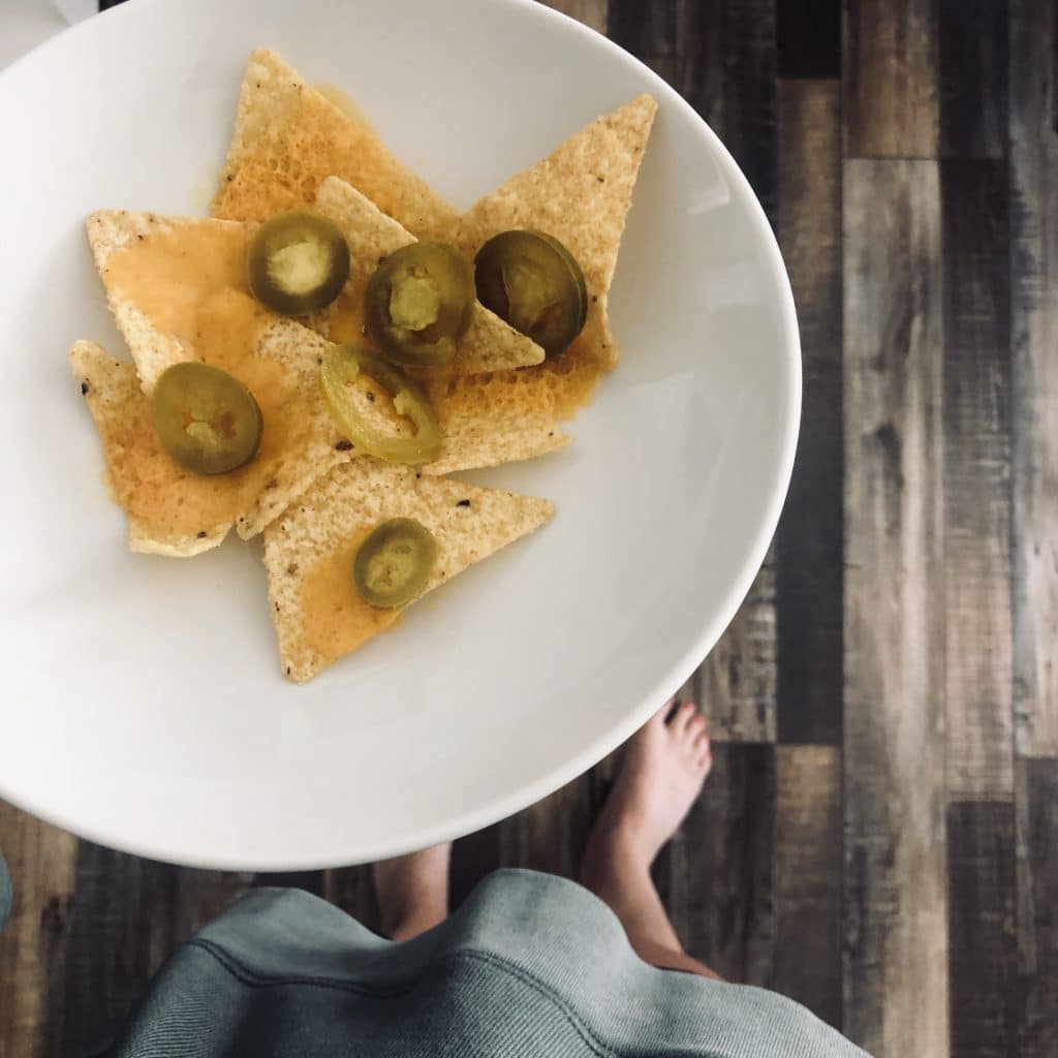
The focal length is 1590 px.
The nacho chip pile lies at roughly 0.415m from the camera.
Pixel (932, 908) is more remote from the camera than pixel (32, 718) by 0.146m.
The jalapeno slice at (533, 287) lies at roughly 0.411m from the camera.
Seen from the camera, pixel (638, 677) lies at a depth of 0.404m.
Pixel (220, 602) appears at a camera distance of 0.423m.
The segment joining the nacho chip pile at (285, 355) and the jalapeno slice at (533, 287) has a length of 0.067m.
